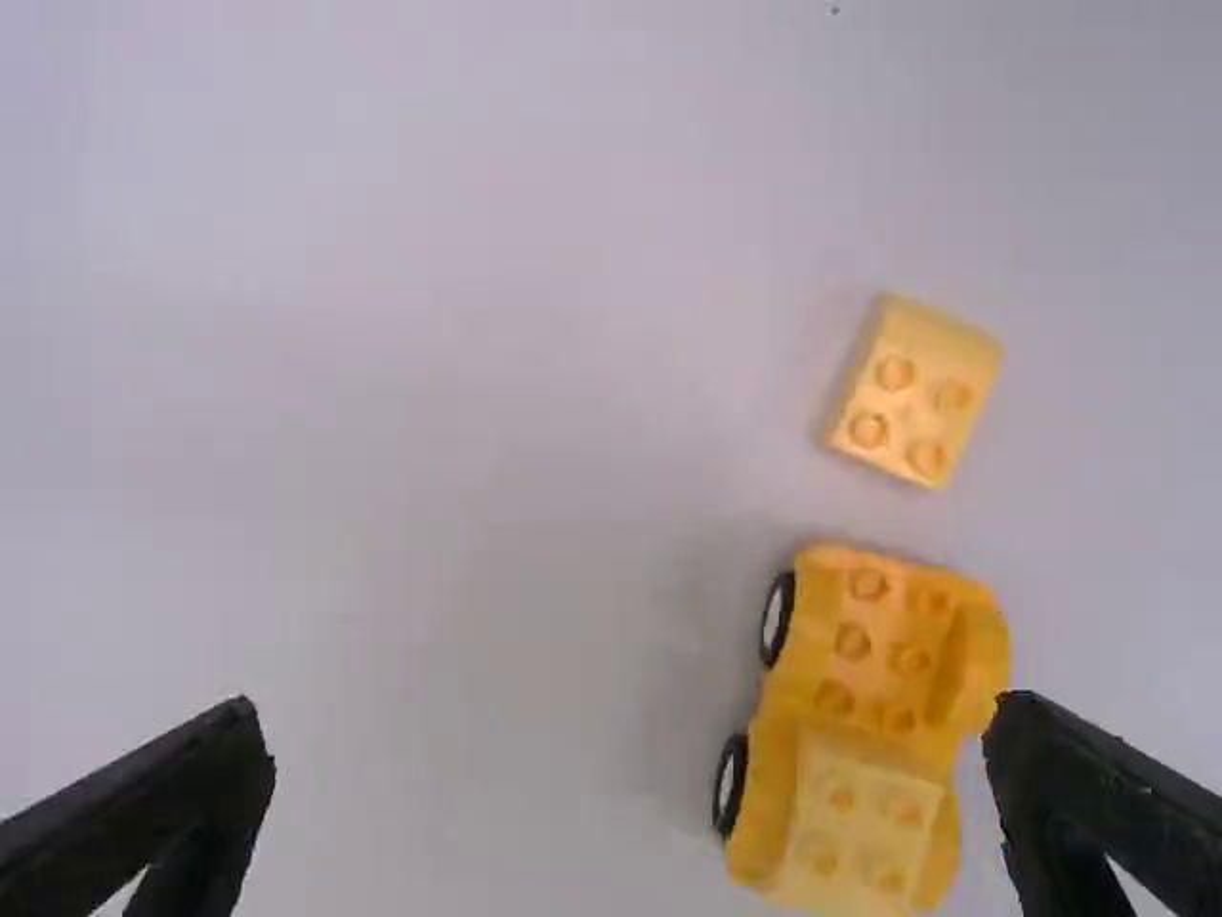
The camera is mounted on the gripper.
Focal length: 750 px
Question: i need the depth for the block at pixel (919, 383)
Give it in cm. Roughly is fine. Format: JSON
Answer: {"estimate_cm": 19}

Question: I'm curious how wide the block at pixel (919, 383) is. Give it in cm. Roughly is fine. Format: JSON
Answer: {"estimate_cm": 3}

